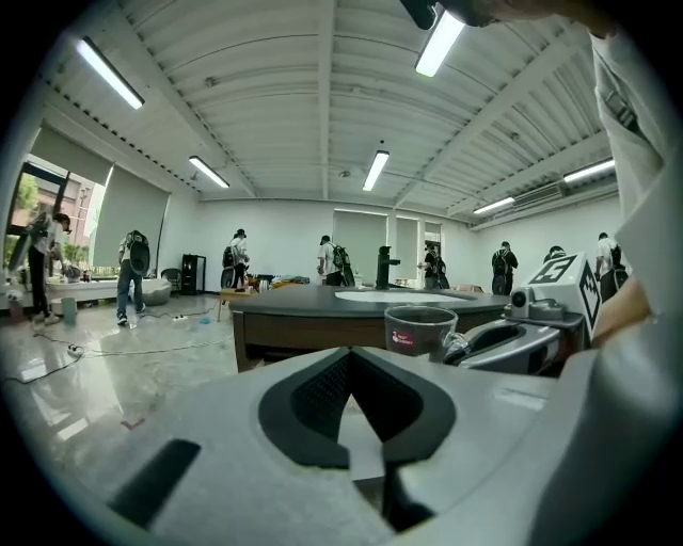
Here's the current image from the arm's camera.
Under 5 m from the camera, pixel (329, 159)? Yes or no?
yes
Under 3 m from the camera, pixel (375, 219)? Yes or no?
no
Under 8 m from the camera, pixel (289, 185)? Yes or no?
yes
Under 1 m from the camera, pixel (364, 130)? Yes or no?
no
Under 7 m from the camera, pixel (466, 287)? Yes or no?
yes
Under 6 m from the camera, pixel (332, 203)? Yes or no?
yes
